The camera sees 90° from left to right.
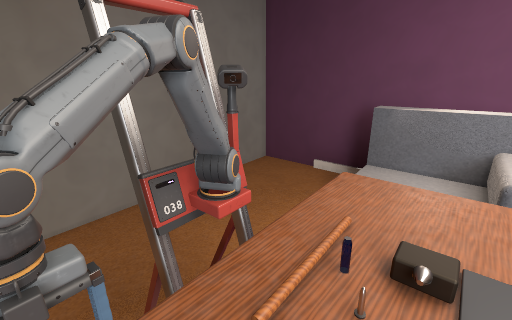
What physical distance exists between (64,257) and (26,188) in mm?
111

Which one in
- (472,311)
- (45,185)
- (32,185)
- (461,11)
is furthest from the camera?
(461,11)

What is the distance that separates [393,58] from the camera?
2.831m

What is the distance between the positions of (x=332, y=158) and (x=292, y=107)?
950mm

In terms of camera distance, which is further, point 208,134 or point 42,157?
point 208,134

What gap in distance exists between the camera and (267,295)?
55.0 cm

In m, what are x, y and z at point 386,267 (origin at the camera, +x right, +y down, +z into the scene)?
(0.320, 0.264, 0.627)

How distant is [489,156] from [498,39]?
113.6 cm

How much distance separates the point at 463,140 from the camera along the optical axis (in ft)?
6.848

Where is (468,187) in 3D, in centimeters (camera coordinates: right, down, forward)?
(172.6, 22.3, 207.6)

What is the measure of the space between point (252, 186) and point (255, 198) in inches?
12.96

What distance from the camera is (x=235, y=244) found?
204.2 centimetres

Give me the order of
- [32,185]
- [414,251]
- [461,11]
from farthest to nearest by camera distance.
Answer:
[461,11] → [414,251] → [32,185]

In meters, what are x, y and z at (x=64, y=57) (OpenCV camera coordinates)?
(-1.504, -0.805, 2.007)

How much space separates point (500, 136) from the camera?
6.367 feet

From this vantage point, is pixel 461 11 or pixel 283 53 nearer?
pixel 461 11

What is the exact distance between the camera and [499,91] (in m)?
2.362

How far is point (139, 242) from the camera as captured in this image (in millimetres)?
2080

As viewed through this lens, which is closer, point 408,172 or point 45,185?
point 45,185

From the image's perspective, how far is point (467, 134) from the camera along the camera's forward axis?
2.062m

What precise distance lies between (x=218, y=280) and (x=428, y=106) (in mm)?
3008

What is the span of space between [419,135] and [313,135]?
1.551 metres

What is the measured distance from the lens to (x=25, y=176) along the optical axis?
9.99 inches
